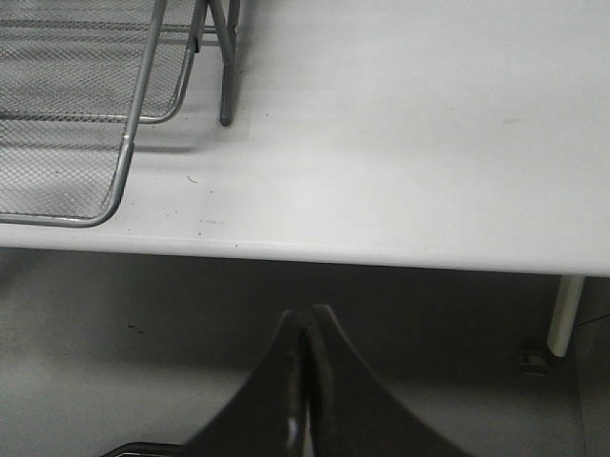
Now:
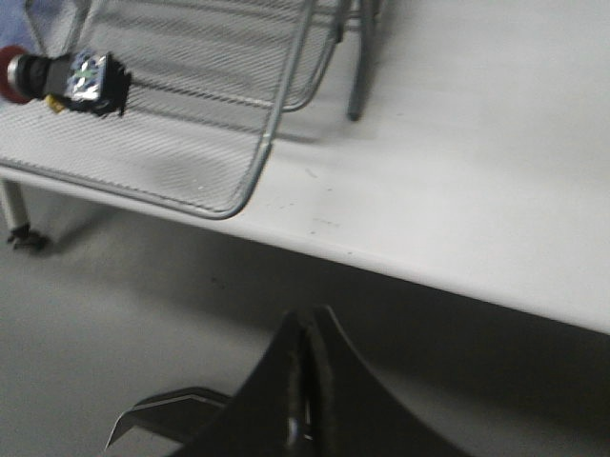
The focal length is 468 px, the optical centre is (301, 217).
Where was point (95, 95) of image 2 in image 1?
out of view
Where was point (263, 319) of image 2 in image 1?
[190, 357]
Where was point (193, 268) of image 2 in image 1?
[108, 320]
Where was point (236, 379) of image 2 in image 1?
[170, 427]
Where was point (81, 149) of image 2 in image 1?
out of view
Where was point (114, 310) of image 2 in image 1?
[25, 382]
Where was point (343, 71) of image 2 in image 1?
[210, 83]
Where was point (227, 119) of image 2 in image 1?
[100, 141]
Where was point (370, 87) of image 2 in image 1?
[237, 93]
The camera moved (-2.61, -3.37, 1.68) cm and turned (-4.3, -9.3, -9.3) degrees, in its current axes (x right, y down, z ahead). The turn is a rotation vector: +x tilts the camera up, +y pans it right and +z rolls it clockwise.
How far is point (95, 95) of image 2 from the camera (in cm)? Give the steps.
Same point in image 1: out of view, so can't triangulate
Estimated depth ~ 28.4 cm
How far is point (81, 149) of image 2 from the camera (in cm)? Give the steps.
Same point in image 1: out of view, so can't triangulate
Estimated depth ~ 41.5 cm
